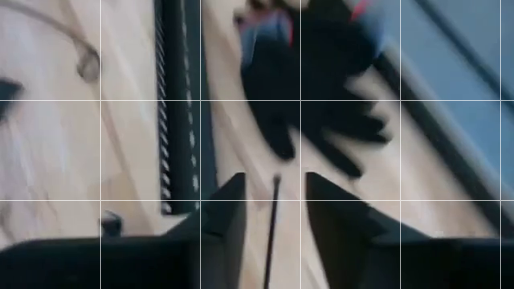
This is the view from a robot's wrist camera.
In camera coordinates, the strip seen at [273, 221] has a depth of 274 millimetres.
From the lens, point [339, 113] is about 290 millimetres away.
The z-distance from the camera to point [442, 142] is 298 millimetres.
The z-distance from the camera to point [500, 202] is 275 millimetres.
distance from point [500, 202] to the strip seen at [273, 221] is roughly 245 millimetres
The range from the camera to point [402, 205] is 281 millimetres.
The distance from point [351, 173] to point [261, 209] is 105 millimetres.
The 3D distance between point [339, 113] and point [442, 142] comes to 128 millimetres.
